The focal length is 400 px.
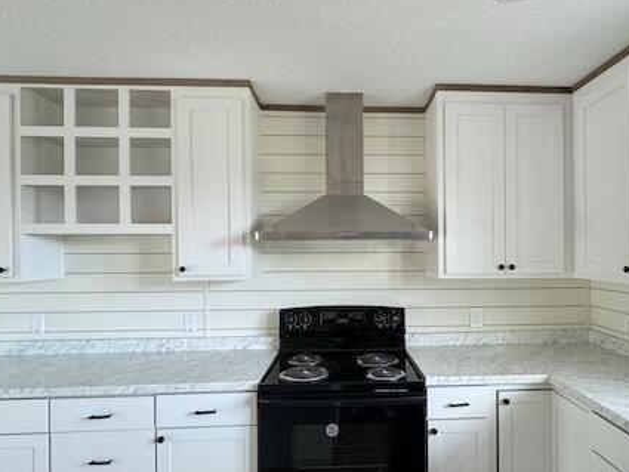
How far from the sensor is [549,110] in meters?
2.19

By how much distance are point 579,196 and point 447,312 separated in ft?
3.36

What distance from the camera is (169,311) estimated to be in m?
2.60

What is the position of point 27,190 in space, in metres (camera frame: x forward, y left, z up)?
(2.41, 1.51, 0.24)

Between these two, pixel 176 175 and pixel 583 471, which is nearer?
pixel 583 471

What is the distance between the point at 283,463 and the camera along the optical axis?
72.7 inches

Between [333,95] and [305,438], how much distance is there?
6.06 ft

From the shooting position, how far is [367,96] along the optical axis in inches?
95.9

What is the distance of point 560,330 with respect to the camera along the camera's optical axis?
2414 millimetres

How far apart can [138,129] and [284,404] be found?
165 centimetres

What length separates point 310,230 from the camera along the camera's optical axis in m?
2.16

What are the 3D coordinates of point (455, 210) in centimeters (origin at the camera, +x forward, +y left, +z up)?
(221, -81, 14)

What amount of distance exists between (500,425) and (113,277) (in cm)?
236

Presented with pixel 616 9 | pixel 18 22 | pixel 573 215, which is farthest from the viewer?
pixel 573 215

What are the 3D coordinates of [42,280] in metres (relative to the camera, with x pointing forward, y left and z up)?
(2.52, 1.53, -0.26)

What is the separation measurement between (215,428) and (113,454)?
46cm

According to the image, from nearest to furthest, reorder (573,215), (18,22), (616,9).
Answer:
(616,9)
(18,22)
(573,215)

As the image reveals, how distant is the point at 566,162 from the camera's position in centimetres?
218

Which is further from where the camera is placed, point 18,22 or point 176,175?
point 176,175

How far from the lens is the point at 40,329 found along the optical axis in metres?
2.61

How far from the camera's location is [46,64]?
2.21 meters

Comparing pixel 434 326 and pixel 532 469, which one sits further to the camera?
pixel 434 326

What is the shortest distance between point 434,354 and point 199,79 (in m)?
2.03
